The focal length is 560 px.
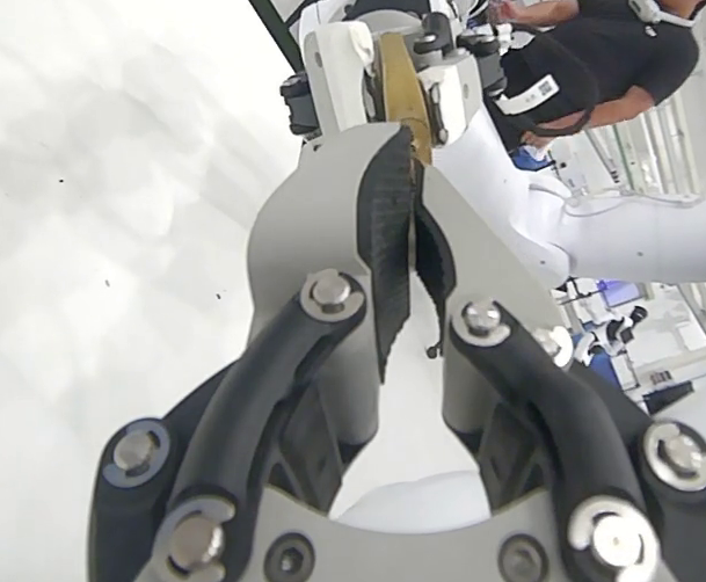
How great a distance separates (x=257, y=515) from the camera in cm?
7.2

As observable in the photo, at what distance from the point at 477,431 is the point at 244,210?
0.408m

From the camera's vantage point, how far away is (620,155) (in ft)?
18.070

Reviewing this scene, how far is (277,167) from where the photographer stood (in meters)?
0.557

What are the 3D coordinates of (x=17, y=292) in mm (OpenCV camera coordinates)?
(-153, 0, 274)

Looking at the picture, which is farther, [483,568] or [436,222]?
[436,222]

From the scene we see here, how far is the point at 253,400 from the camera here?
0.081 metres

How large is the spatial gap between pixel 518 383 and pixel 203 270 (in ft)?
1.155

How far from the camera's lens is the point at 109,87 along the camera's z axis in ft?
1.198

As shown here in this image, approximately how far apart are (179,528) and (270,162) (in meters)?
0.506

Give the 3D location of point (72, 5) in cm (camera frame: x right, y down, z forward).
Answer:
(-18.6, -18.5, 35.1)

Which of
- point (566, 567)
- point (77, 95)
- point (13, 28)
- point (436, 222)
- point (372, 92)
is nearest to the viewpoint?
point (566, 567)

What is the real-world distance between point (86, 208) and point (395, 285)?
265 millimetres

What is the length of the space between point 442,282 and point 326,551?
0.179ft

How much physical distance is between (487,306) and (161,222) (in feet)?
1.085

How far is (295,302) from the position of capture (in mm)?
93

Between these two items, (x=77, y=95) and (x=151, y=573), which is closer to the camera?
(x=151, y=573)

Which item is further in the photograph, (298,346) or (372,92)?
(372,92)

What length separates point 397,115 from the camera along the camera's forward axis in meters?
0.146

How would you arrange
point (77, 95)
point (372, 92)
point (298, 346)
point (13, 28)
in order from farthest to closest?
1. point (77, 95)
2. point (13, 28)
3. point (372, 92)
4. point (298, 346)

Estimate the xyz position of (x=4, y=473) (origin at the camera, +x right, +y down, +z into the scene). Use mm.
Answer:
(-137, 71, 247)

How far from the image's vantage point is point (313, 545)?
0.068m

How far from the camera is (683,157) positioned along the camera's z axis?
5.404 m
